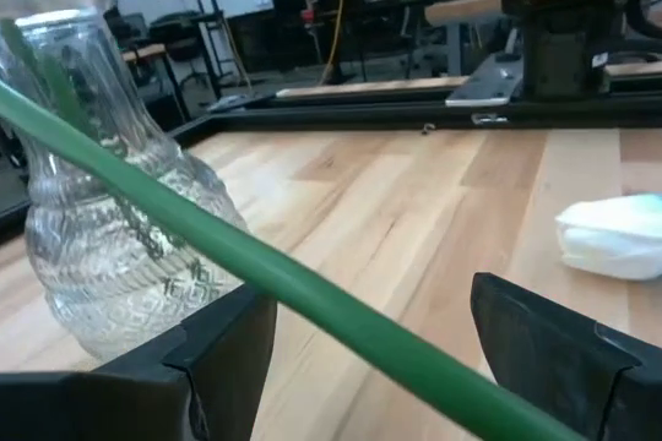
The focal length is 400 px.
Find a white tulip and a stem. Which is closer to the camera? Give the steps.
White tulip: pixel (628, 237), depth ≈ 14.4 cm
Stem: pixel (358, 324), depth ≈ 4.8 cm
Depths: 4.8 < 14.4
Closer to the camera: stem
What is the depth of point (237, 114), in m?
0.465
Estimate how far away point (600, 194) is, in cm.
21.5
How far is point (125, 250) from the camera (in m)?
0.123
